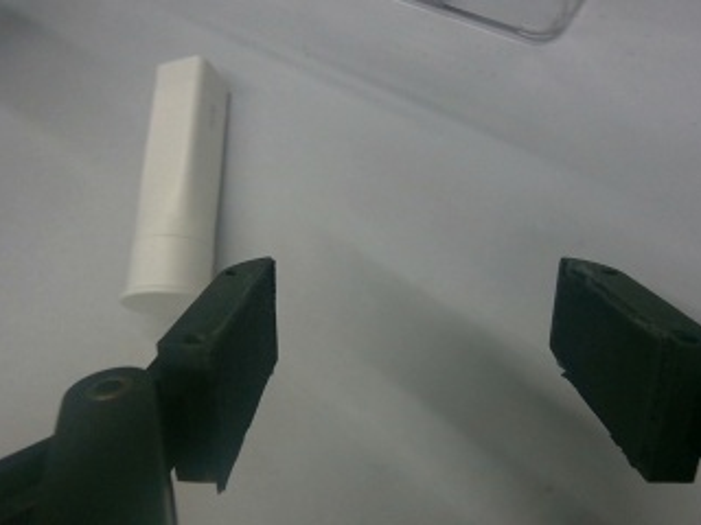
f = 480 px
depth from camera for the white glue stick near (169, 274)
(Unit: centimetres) It's roughly 13.8 centimetres from the lens.
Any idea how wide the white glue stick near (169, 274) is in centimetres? Somewhere near 2.3 centimetres.
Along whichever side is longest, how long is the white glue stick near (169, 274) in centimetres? It's about 9.0 centimetres long.
